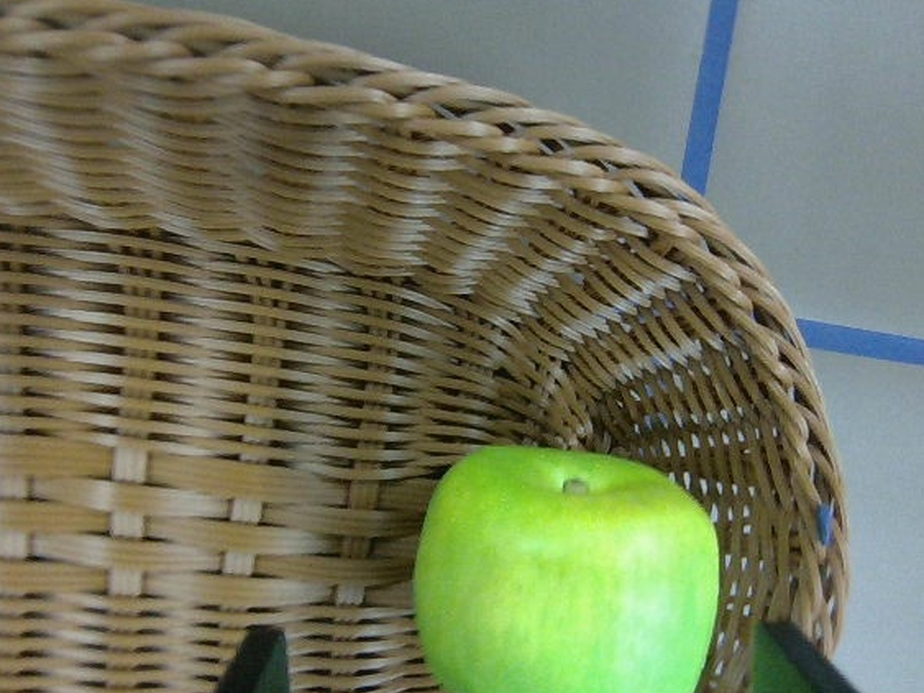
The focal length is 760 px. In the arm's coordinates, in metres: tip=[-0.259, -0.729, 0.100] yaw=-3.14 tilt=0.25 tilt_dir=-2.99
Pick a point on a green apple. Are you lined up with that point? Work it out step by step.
Green apple: at (567, 573)
Going straight down, the gripper lands at: (478, 594)
Error right in the image ~ 0.020 m
Error up in the image ~ 0.006 m
Image right, in the arm's axes = (cos(yaw), sin(yaw)) = (cos(-3.14), sin(-3.14)) = (-1.000, -0.002)
Image up, in the arm's axes = (-sin(yaw), cos(yaw)) = (0.002, -1.000)
Move = error right * image right + error up * image up = 0.020 * (-1.000, -0.002) + 0.006 * (0.002, -1.000) = (-0.020, -0.006) m
Target = tip + move = (-0.259, -0.729) + (-0.020, -0.006) = (-0.279, -0.735) m
Length of the move = sqrt((-0.020)**2 + (-0.006)**2) = 0.021 m
Lined up (within 0.02 m)? 0.021 >= 0.02, so no
